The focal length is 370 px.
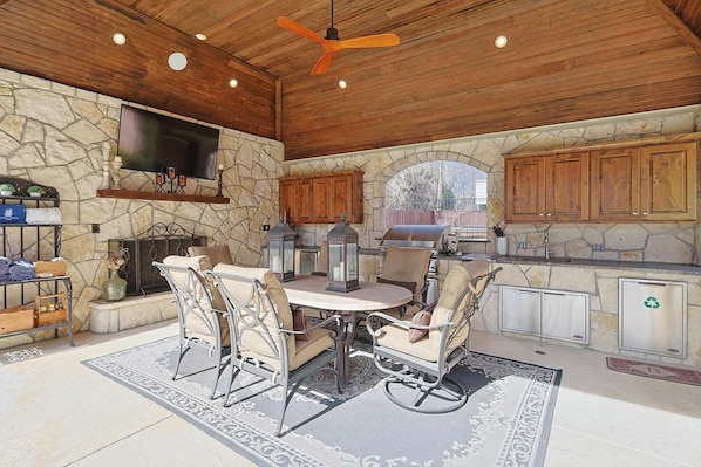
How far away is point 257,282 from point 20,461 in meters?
1.64

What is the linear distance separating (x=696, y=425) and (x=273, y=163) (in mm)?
6380

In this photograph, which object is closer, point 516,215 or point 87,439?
point 87,439

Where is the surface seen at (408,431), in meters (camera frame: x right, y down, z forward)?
(0.37, 1.27, 2.38)

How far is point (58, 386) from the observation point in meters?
2.97

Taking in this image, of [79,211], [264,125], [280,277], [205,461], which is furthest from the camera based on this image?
[264,125]

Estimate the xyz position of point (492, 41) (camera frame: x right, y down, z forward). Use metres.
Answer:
(1.70, -2.30, 4.44)

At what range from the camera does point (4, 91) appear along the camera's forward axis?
3.85 meters

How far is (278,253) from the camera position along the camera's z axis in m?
3.62

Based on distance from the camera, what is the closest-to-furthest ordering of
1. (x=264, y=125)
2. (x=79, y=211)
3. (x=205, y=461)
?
(x=205, y=461) → (x=79, y=211) → (x=264, y=125)

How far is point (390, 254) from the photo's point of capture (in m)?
4.28

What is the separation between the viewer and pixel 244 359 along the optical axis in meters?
2.66

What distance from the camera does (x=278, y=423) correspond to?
2.36 m

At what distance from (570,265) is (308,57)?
4575 mm

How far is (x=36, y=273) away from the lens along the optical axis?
3.83m

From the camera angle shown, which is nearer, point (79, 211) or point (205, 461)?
point (205, 461)

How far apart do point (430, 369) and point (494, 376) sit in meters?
1.09

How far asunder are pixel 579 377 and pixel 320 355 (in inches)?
91.2

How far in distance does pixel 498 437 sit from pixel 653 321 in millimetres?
2488

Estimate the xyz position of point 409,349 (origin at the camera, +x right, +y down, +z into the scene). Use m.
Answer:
(0.41, 0.81, 2.61)

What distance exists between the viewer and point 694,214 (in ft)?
12.2

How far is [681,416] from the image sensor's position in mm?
2616

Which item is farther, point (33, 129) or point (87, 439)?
point (33, 129)
